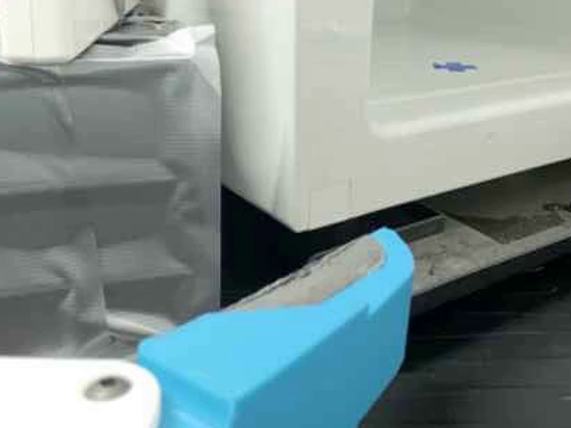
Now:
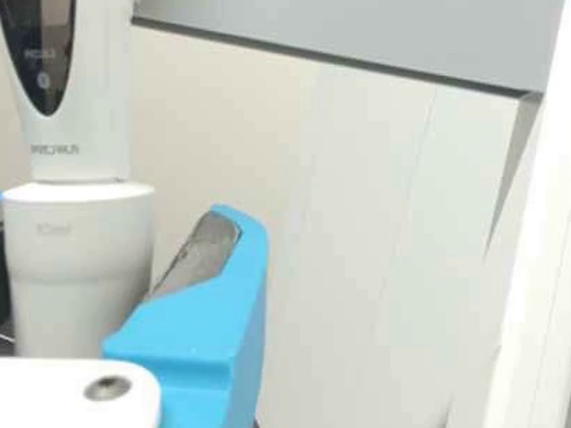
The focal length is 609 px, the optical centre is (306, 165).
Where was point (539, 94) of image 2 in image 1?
out of view
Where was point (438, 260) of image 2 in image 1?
out of view
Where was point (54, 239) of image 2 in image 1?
out of view
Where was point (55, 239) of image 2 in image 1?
out of view
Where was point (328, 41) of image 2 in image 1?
out of view
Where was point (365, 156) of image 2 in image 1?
out of view
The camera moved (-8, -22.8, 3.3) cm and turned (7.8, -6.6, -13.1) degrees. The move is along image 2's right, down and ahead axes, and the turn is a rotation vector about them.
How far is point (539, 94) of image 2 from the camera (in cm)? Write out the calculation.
Match in image 1: out of view, so can't triangulate
Depth by eye ≈ 16.8 cm
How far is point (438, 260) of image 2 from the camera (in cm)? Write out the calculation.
Match in image 1: out of view, so can't triangulate
Depth by eye ≈ 28.0 cm
